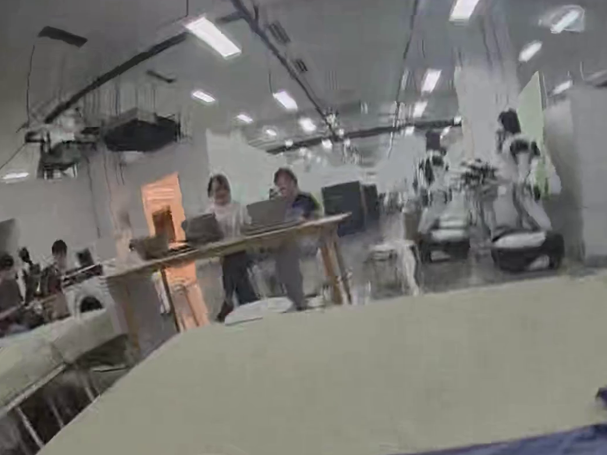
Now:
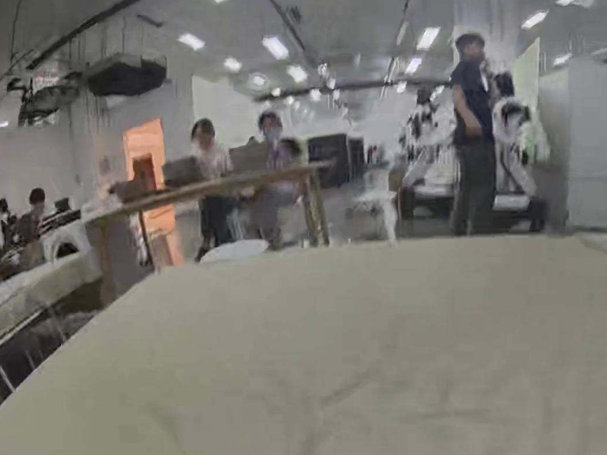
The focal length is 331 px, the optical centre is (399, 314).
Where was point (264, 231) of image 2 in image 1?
[285, 284]
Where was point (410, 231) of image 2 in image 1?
[428, 274]
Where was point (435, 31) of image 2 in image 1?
[437, 73]
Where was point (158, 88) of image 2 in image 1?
[173, 144]
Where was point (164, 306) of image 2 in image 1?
[192, 370]
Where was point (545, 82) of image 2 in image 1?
[549, 114]
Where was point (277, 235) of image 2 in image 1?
[299, 292]
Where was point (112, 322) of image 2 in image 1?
[139, 384]
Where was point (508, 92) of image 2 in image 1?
[515, 129]
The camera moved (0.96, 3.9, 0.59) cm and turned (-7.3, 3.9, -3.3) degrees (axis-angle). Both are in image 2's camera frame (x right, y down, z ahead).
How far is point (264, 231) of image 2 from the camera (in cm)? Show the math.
In image 1: (285, 284)
Lens distortion: too large to triangulate
Depth by eye ≈ 237.4 cm
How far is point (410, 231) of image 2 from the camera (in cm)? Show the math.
In image 1: (428, 274)
Lens distortion: small
With the camera's turn undone = (428, 274) rotated by (7.3, -3.9, 3.3) degrees = (409, 232)
Parallax in x = 409 − 410 = -1 px, too small to triangulate
Depth by eye ≈ 331.4 cm
